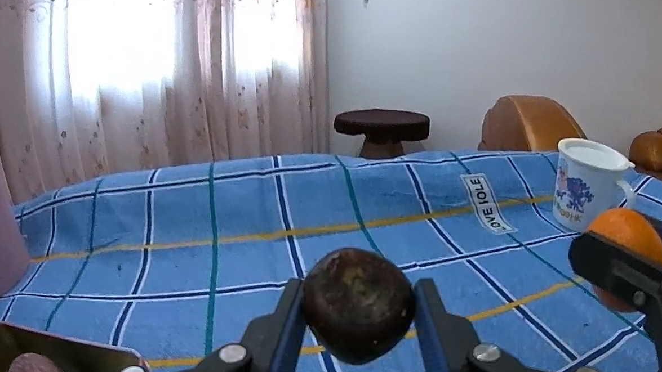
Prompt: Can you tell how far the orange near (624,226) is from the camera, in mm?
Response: Roughly 107 mm.

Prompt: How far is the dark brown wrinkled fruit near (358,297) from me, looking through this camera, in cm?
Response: 10.4 cm.

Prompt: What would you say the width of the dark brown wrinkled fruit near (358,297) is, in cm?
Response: Close to 3.7 cm.

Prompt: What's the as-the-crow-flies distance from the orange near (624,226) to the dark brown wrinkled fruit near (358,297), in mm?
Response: Best guess: 108 mm.

